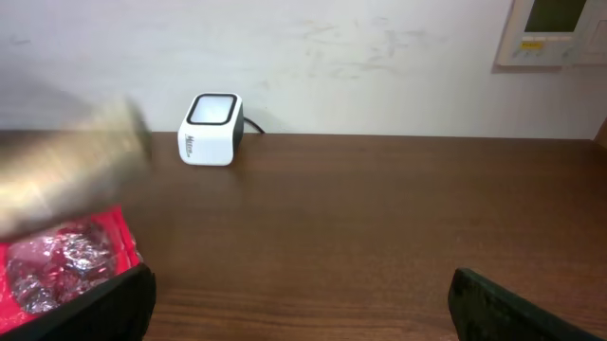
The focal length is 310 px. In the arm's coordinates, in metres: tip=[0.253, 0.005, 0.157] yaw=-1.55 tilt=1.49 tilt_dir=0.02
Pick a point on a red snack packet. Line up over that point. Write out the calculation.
Red snack packet: pixel (68, 259)
Going straight down, the gripper lands: below the image
Offset right in the image ≈ -0.202 m
Offset up in the image ≈ 0.127 m
Image right, in the arm's axes = (cos(yaw), sin(yaw)) = (cos(-1.55), sin(-1.55)) = (0.021, -1.000)
Image up, in the arm's axes = (-sin(yaw), cos(yaw)) = (1.000, 0.021)
Move = offset right × image right + offset up × image up = -0.202 × (0.021, -1.000) + 0.127 × (1.000, 0.021) = (0.123, 0.205) m
Goal = tip + move = (0.253, 0.005) + (0.123, 0.205) = (0.376, 0.210) m
Length of the move = √(0.123² + 0.205²) = 0.239 m
Lined up to begin with (within 0.02 m)? 0.239 ≥ 0.02, so no
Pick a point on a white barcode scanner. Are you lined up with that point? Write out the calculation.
White barcode scanner: pixel (211, 129)
Going straight down, the gripper lands: below the image
Offset right in the image ≈ -0.142 m
Offset up in the image ≈ 0.392 m
Image right, in the arm's axes = (cos(yaw), sin(yaw)) = (cos(-1.55), sin(-1.55)) = (0.021, -1.000)
Image up, in the arm's axes = (-sin(yaw), cos(yaw)) = (1.000, 0.021)
Move = offset right × image right + offset up × image up = -0.142 × (0.021, -1.000) + 0.392 × (1.000, 0.021) = (0.389, 0.150) m
Goal = tip + move = (0.253, 0.005) + (0.389, 0.150) = (0.642, 0.155) m
Length of the move = √(0.389² + 0.150²) = 0.417 m
Lined up (within 0.02 m)? 0.417 ≥ 0.02, so no
